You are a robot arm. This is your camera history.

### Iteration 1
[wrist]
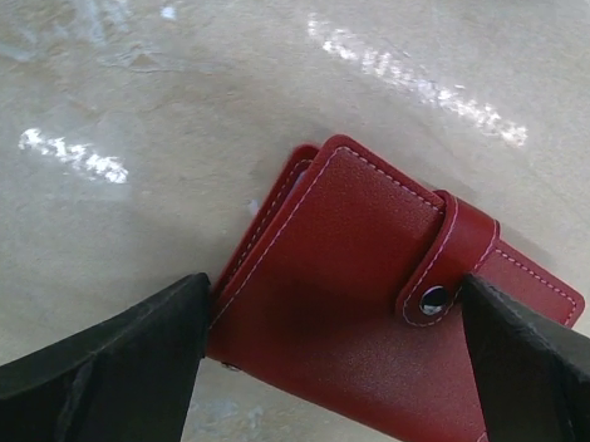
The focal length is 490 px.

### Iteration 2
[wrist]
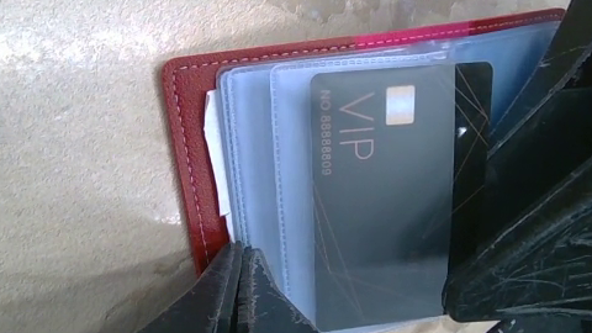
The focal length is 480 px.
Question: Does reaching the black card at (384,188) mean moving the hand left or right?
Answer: right

